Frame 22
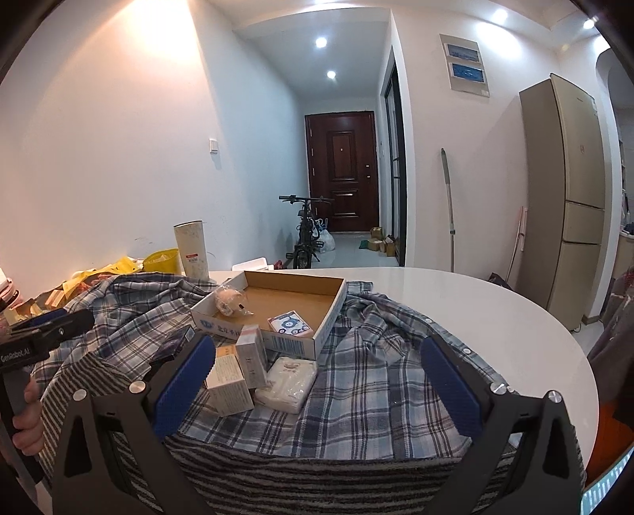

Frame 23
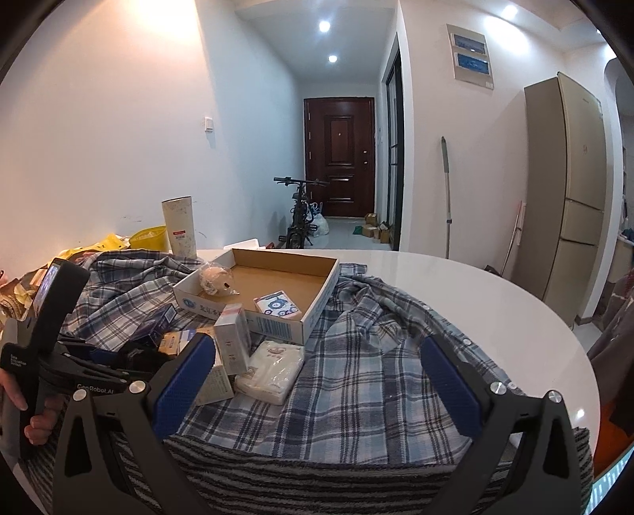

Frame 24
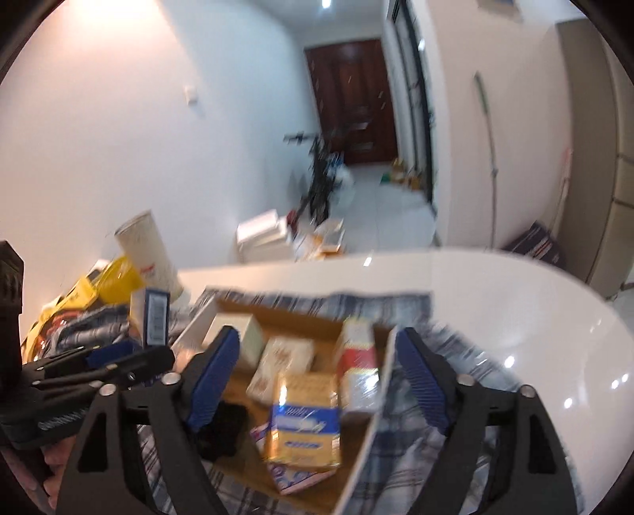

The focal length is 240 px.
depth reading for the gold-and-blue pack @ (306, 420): 16 cm
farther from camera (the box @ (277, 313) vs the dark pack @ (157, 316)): the box
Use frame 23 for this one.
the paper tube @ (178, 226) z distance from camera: 53 cm
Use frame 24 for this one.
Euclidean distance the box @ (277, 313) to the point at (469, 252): 34 cm
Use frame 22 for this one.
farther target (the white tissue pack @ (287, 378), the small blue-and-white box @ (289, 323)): the small blue-and-white box
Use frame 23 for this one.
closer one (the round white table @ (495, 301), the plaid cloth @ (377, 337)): the plaid cloth
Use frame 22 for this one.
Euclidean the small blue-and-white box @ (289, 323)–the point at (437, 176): 147 cm
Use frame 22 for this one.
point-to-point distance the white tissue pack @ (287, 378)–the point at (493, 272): 184 cm
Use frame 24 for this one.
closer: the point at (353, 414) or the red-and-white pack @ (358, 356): the point at (353, 414)
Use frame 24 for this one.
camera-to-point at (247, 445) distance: 18 cm
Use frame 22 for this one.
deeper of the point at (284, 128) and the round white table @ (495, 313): the point at (284, 128)
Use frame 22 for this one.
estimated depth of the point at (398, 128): 221 cm
